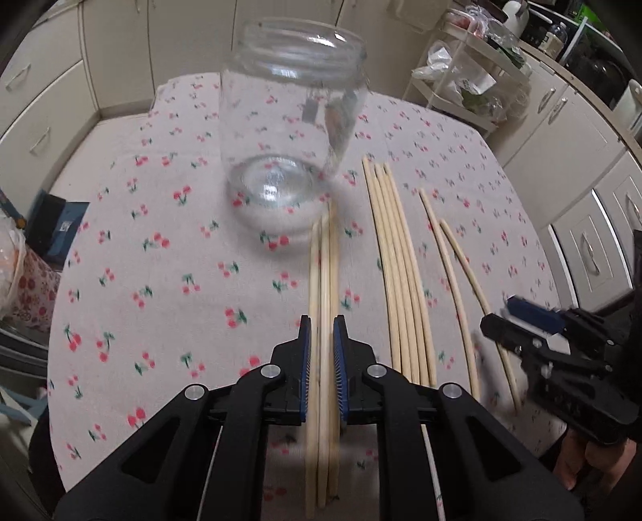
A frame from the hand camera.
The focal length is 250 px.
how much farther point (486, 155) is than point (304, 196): 13.3 cm
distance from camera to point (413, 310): 15.8 cm
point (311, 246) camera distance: 16.4 cm
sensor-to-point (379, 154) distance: 23.2 cm
